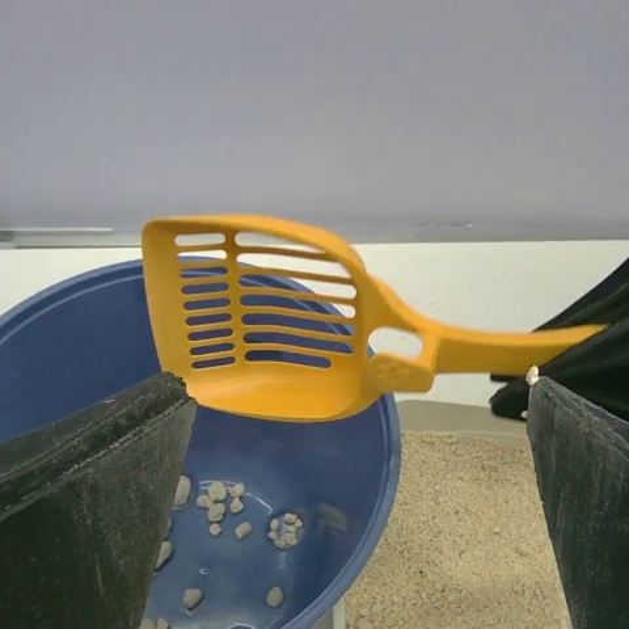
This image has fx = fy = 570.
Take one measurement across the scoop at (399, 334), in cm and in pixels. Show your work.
Actual size ~ 18.6 cm
Edges: (148, 303), (557, 354)
Size in pixels = sqrt((557 - 148)**2 + (354 - 303)**2) = 412 px
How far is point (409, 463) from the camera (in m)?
0.572
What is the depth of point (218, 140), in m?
0.678
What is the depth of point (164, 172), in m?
0.699
